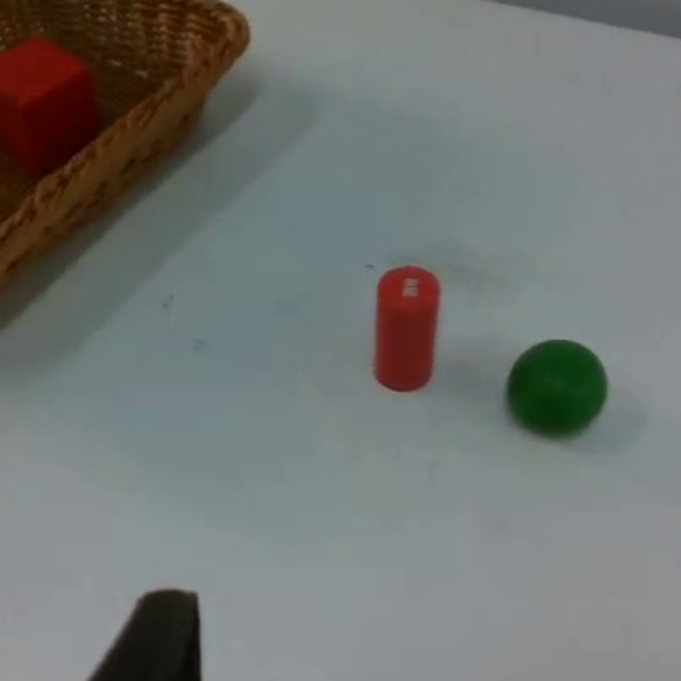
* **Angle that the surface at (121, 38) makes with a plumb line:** 16°
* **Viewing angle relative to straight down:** 43°
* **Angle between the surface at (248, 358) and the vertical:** 90°
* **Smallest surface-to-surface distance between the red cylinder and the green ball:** 3.6 cm
